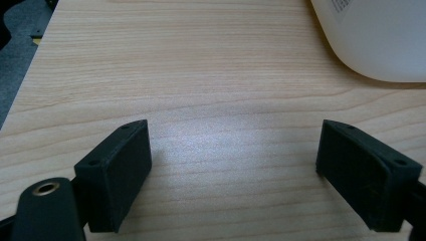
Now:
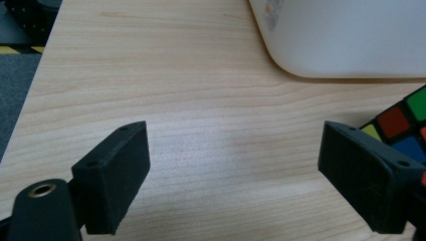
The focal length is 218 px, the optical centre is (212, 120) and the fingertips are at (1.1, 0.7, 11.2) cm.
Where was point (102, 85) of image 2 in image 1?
[101, 96]
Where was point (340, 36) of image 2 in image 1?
out of view
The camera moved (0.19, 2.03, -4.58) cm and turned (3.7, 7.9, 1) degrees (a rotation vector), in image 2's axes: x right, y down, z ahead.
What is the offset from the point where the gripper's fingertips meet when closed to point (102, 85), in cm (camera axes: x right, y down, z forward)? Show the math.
Match in image 1: (101, 96)
Lens distortion: small
With the camera's turn undone = (101, 96) rotated by (-3.7, -7.9, -1) degrees = (60, 111)
Disparity in x = 60 - 102 = -42 px
Pixels from centre = 60 - 212 = -152 px
Depth = (focal length * move right - pixels from centre * move ahead) / disparity = (218 * 0.19 - (-152) * (-4.58)) / (-42) = (41.42 - 696.16) / (-42) = -654.74 / (-42) = 15.6 cm
Right of the camera = (x - centre x) * depth / focal length = (102 - 212) * 15.6 / 218 = -7.9 cm
Down from the camera = (y - centre y) * depth / focal length = (85 - 120) * 15.6 / 218 = -2.5 cm
Offset = (right, down, depth) - fingertips = (-7.9, -2.5, 15.6) - (1.1, 0.7, 11.2) = (-9.0, -3.2, 4.4) cm
Between the fingers? no
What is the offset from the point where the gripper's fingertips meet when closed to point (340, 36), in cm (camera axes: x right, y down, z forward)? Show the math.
Match in image 1: out of view, so can't triangulate
Depth ≈ 13.6 cm
Right of the camera = (x - centre x) * depth / focal length = (340 - 212) * 13.6 / 218 = 8.0 cm
Down from the camera = (y - centre y) * depth / focal length = (36 - 120) * 13.6 / 218 = -5.2 cm
Offset = (right, down, depth) - fingertips = (8.0, -5.2, 13.6) - (1.1, 0.7, 11.2) = (6.9, -5.9, 2.4) cm
Between the fingers? no
